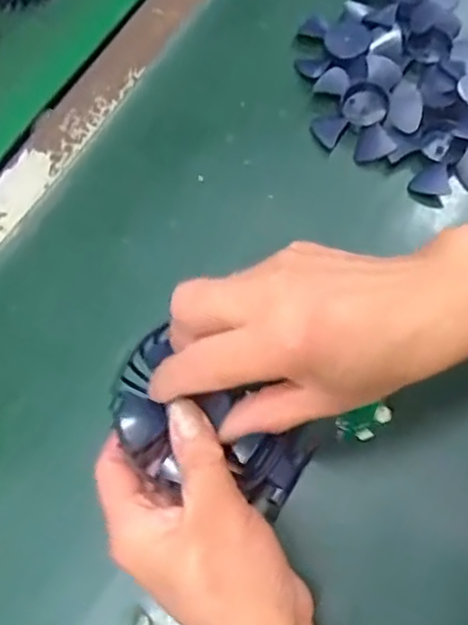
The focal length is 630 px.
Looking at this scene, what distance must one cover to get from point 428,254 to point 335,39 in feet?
0.758

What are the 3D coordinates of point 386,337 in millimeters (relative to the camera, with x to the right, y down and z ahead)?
(62, 11, 251)

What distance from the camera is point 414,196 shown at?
0.411 m

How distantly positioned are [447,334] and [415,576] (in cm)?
15.3

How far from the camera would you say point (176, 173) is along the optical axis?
0.422 metres

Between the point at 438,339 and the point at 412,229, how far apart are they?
0.562ft

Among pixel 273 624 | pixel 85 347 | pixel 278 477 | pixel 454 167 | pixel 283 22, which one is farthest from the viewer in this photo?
pixel 283 22

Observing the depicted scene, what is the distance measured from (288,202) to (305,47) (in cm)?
11.8

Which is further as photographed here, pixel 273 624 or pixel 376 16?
pixel 376 16

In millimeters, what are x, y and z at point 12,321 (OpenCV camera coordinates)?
(-131, 6, 378)

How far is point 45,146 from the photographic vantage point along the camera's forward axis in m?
0.436

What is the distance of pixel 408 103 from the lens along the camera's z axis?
16.58 inches

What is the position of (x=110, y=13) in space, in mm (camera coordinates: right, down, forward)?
(-95, -230, 504)

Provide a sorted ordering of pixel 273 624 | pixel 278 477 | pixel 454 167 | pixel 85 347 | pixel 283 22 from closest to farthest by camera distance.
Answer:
pixel 273 624
pixel 278 477
pixel 85 347
pixel 454 167
pixel 283 22

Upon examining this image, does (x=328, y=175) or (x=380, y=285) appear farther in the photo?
(x=328, y=175)

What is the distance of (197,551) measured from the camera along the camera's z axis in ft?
0.841

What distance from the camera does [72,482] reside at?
35.4 cm

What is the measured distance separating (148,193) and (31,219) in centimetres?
7.6

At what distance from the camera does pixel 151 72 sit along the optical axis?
0.448 metres

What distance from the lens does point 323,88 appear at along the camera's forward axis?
43.4 cm

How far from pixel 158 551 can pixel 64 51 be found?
396 millimetres

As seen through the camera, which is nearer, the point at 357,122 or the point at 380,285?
the point at 380,285

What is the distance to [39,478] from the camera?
0.355 metres
